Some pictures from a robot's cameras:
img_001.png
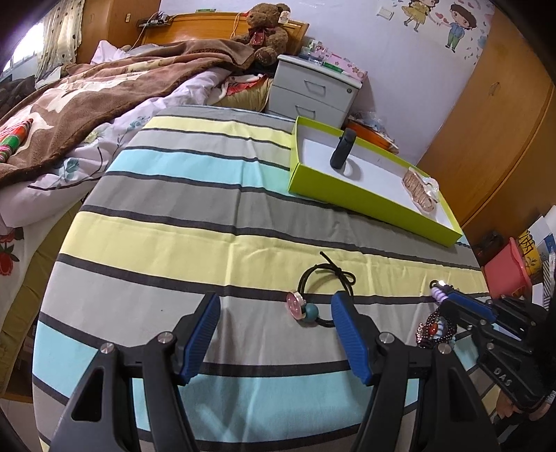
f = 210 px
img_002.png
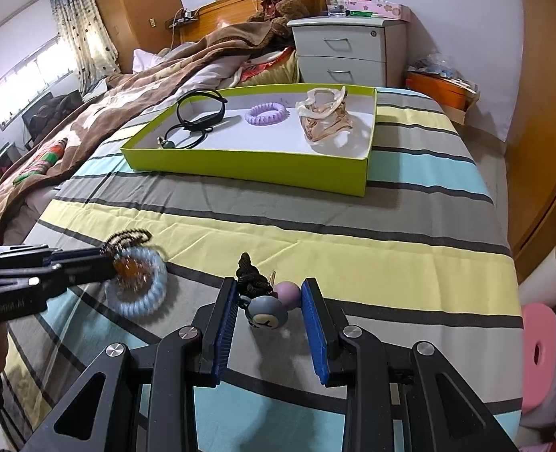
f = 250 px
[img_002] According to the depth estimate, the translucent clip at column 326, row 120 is 192 mm from the camera.
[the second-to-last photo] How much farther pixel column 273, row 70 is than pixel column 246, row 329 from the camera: 699 mm.
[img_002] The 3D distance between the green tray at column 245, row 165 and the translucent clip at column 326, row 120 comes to 78 mm.
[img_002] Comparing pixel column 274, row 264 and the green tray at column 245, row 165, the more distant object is the green tray at column 245, row 165.
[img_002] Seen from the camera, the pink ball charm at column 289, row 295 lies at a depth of 112 mm.
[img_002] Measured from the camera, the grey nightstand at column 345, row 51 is 735 mm away.
